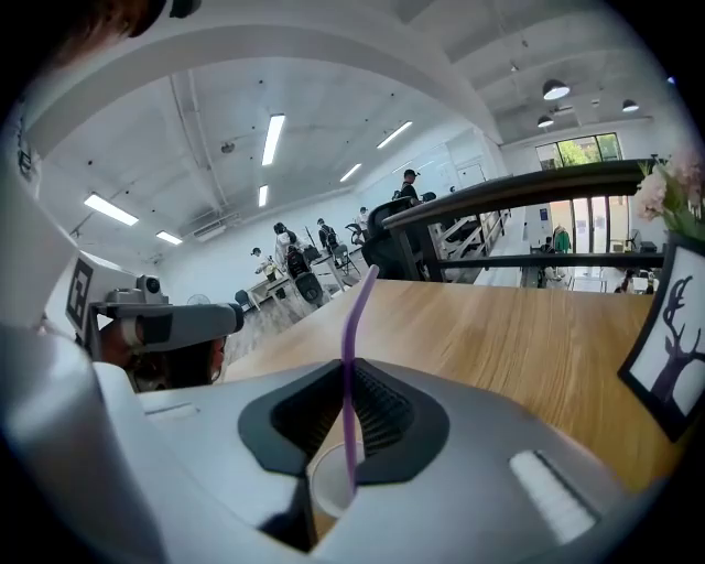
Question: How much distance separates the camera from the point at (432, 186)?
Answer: Around 4.12 meters.

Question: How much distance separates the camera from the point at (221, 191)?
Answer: Around 3.23 meters.

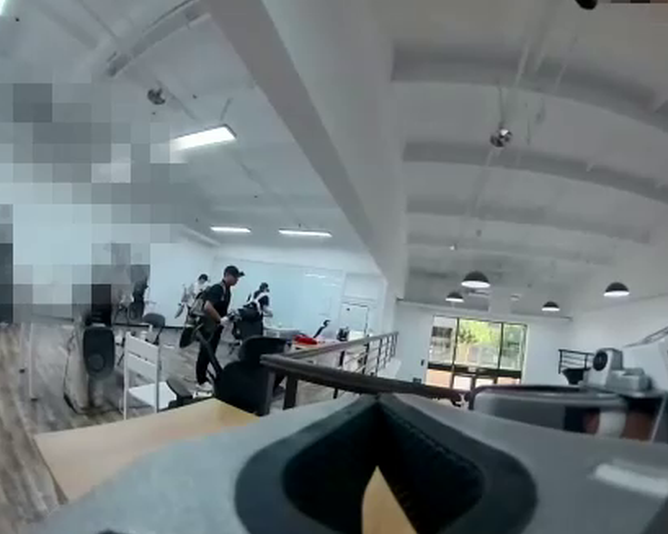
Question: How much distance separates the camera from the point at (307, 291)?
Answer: Around 5.77 meters.

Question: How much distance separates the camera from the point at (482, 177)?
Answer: Around 3.31 meters.

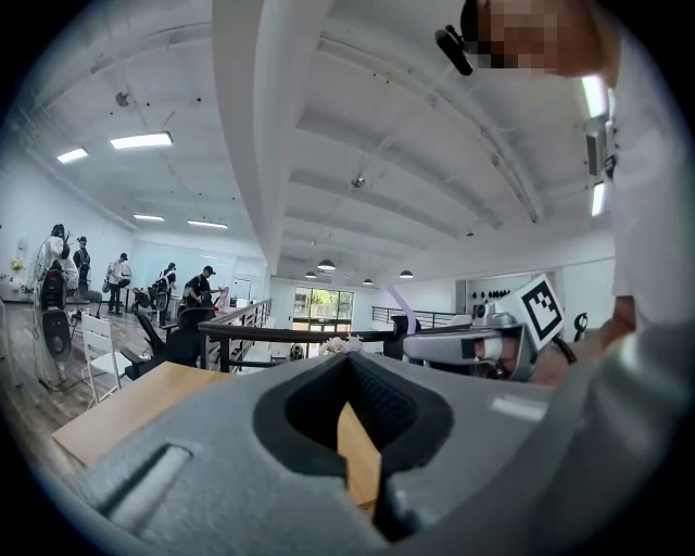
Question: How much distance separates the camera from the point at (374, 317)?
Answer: Around 7.04 meters.

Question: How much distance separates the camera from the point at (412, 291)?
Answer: Around 6.81 meters.

